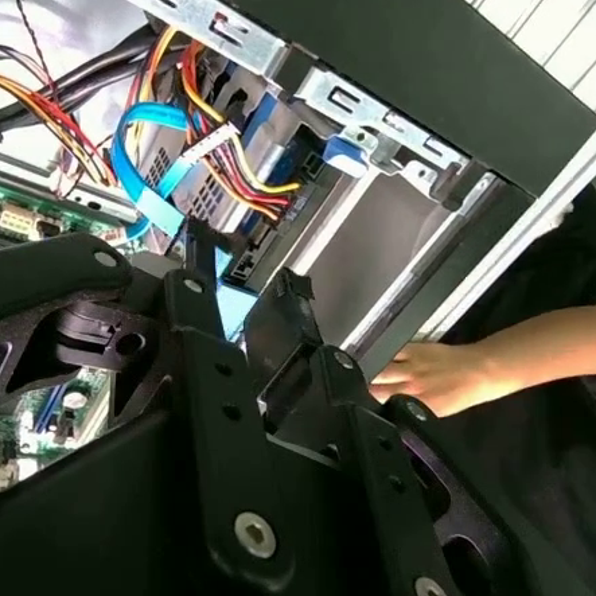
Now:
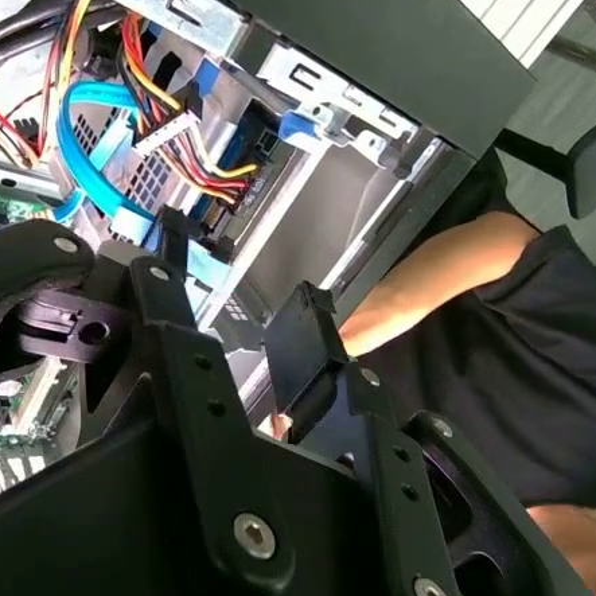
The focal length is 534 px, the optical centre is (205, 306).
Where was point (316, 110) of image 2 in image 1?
[360, 136]
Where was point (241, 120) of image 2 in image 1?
[289, 143]
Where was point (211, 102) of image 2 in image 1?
[266, 129]
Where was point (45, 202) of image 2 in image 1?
[123, 225]
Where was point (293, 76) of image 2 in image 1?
[332, 98]
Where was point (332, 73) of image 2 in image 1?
[370, 97]
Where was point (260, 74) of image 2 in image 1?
[298, 94]
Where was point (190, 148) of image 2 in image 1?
[233, 160]
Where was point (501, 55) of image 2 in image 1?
[555, 91]
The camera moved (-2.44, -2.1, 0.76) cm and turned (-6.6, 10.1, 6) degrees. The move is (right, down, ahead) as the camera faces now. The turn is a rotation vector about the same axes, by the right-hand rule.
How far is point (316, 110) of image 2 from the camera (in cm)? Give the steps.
In image 1: (360, 136)
Lens distortion: small
Corrected for the turn = (360, 136) rotated by (6.6, -10.1, -6) degrees = (245, 61)
Shift in x = 245 - 316 = -71 px
Pixels from centre = 245 - 205 = 40 px
Depth = (focal length × move right - pixels from centre × move ahead) / shift = (534 × (-2.44) - 40 × 0.76) / (-71) = (-1302.96 - 30.4) / (-71) = -1333.36 / (-71) = 18.8 cm
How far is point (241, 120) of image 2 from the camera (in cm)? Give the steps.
In image 1: (289, 143)
Lens distortion: small
Corrected for the turn = (289, 143) rotated by (6.6, -10.1, -6) degrees = (174, 72)
Shift in x = 174 - 241 = -67 px
Pixels from centre = 174 - 205 = -31 px
Depth = (focal length × move right - pixels from centre × move ahead) / shift = (534 × (-2.44) - (-31) × 0.76) / (-67) = (-1302.96 - (-23.56)) / (-67) = -1279.4 / (-67) = 19.1 cm
